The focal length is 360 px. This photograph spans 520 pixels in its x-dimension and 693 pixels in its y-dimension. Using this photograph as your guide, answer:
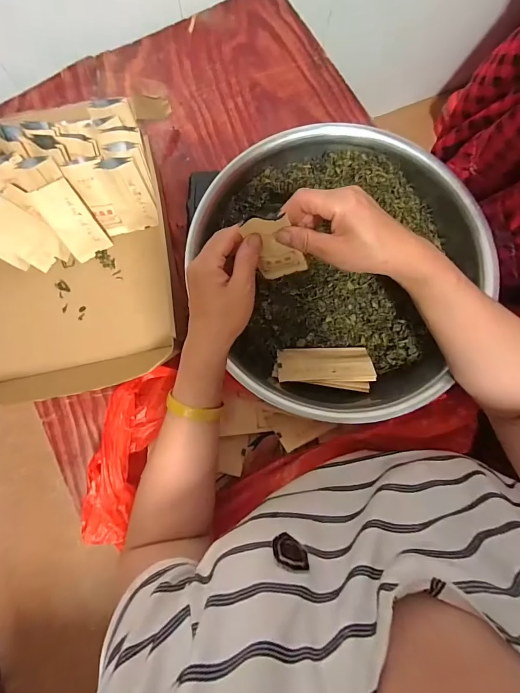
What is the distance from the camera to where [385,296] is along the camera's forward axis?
42.5cm

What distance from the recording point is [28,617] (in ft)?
3.031

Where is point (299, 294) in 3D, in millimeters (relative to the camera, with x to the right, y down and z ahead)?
(47, -66, 421)

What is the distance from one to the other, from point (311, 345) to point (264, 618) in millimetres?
277

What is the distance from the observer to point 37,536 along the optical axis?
3.185 ft

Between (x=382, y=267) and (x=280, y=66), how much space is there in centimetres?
41.7

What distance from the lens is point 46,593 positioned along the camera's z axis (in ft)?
3.089

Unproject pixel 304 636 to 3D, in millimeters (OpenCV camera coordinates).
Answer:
(26, 174, 251)

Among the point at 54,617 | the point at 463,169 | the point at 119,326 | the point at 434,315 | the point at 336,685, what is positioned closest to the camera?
the point at 336,685

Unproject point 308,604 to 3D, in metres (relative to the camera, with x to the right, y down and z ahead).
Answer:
(0.031, 0.168, 0.270)

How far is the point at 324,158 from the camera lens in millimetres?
423

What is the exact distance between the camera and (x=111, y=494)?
399 millimetres

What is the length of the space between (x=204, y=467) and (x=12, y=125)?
466 mm

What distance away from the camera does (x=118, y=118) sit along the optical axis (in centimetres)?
39.2

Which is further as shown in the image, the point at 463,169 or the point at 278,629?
the point at 463,169

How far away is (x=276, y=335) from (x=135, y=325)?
19.8 cm

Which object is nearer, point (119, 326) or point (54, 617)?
point (119, 326)

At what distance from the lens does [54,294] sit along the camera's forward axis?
473mm

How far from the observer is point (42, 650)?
91.3 cm

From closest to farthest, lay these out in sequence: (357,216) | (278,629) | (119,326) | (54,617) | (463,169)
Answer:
(278,629), (357,216), (463,169), (119,326), (54,617)

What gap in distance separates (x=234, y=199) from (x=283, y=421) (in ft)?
0.905

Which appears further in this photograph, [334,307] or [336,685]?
[334,307]

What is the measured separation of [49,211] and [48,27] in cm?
34.5
